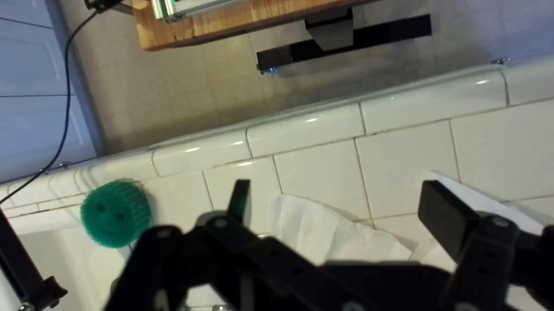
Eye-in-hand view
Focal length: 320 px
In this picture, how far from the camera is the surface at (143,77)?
1.510 metres
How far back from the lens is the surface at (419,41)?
1.169 metres
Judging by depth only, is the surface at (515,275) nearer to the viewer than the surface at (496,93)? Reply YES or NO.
YES
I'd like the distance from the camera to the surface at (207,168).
0.464 metres
